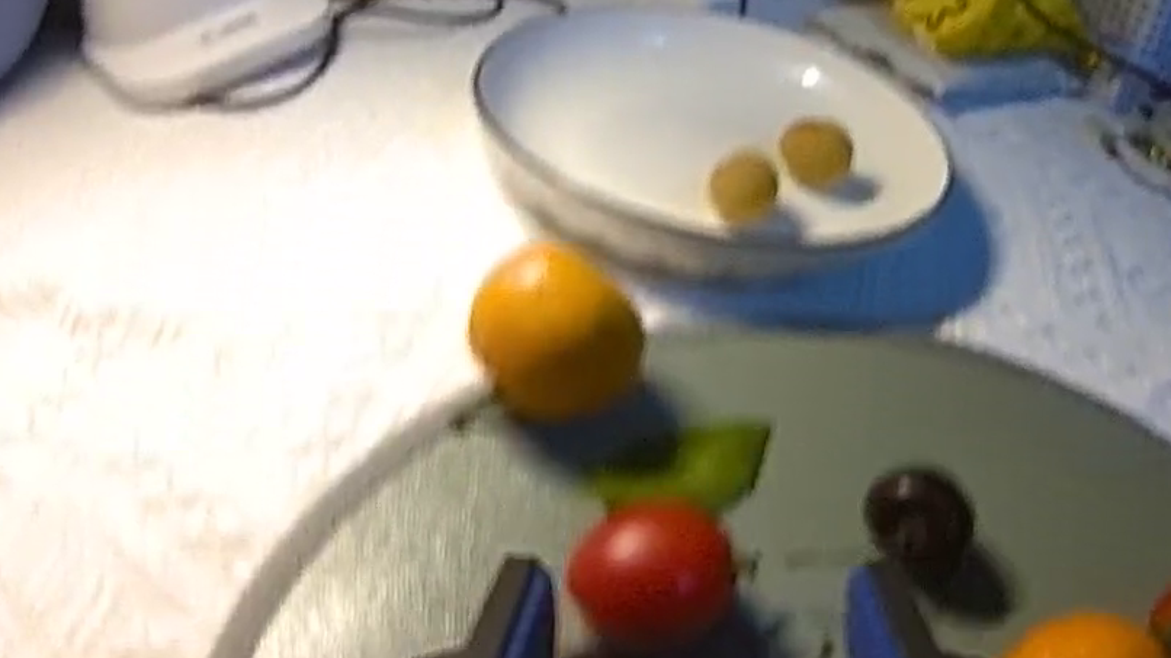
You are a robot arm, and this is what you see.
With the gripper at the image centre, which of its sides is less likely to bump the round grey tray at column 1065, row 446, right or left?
left
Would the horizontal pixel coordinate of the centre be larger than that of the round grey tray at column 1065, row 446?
no
